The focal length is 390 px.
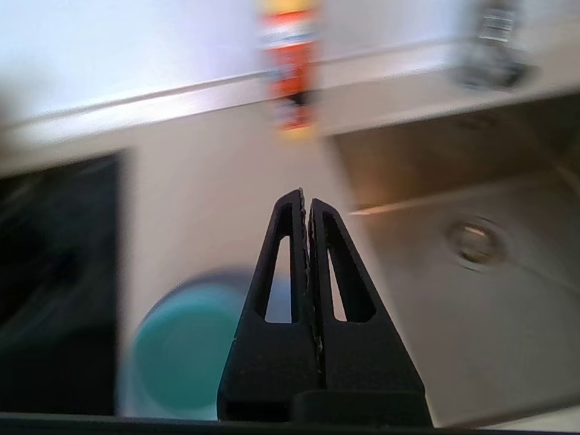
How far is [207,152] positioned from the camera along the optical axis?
57.7 centimetres

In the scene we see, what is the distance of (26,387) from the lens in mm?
376

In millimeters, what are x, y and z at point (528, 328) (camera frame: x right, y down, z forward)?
(371, 173, 631)

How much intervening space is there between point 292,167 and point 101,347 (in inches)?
12.88

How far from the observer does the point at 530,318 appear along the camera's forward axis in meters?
0.64

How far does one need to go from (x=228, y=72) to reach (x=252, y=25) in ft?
0.27

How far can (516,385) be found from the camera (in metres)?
0.58

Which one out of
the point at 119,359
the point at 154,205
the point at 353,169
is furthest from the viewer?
the point at 353,169

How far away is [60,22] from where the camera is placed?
502mm

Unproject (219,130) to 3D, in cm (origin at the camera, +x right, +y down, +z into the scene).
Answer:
(-11.0, -13.6, 60.6)

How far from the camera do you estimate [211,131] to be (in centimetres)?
60.5

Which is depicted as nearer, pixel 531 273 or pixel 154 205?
pixel 154 205

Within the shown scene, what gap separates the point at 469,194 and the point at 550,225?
145 mm

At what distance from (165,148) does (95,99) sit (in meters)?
0.14

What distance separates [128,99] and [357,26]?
370 mm

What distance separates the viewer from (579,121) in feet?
2.32

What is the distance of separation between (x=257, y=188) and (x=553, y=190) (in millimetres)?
610

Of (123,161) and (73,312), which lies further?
(123,161)

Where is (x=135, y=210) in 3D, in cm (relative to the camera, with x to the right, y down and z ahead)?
(-20.8, -1.0, 51.3)

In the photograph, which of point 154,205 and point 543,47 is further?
point 543,47

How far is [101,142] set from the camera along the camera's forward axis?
60.3cm

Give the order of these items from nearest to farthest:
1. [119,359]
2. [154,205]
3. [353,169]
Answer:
[119,359] → [154,205] → [353,169]

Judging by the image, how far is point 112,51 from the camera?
0.55m
